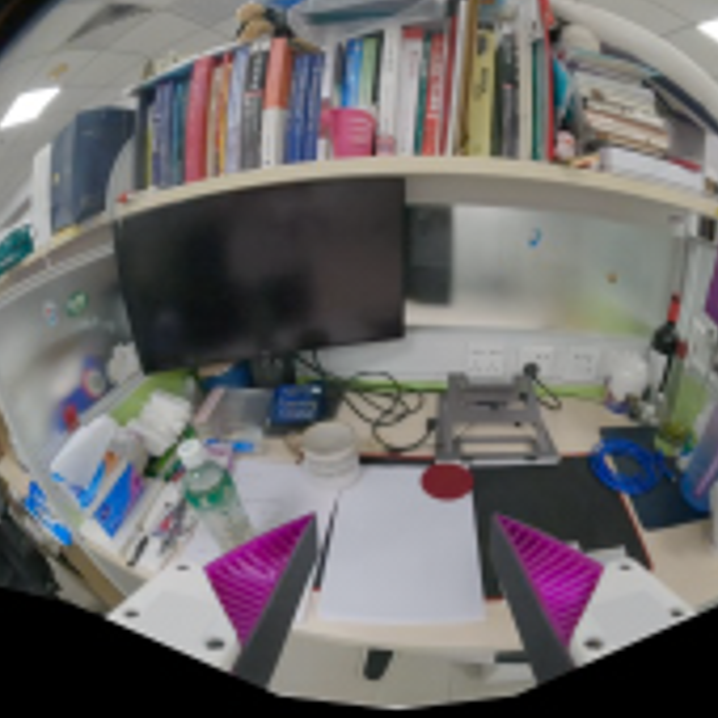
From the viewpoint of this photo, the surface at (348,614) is 374 millimetres away.
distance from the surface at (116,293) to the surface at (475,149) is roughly 675 millimetres
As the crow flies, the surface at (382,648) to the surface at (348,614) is 63 millimetres.
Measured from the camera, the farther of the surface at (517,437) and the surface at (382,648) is the surface at (517,437).
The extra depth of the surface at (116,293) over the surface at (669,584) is 307 millimetres.
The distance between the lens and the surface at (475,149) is 440 millimetres.
